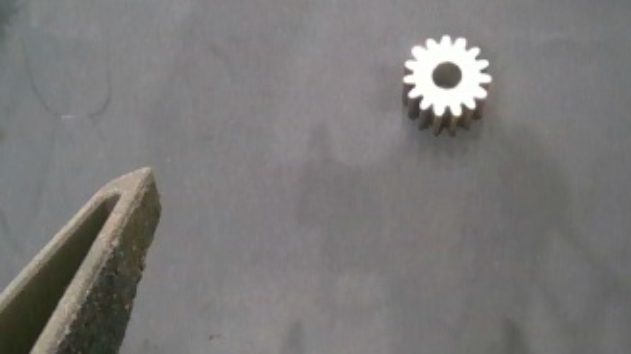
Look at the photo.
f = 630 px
> Suppose the arm on whichever side of the frame is closer handles the pale silver blunt-toothed larger gear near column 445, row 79. Is that the right-side arm?
yes
> Of the right or left border of the picture, which does the pale silver blunt-toothed larger gear sit nearer to?
right
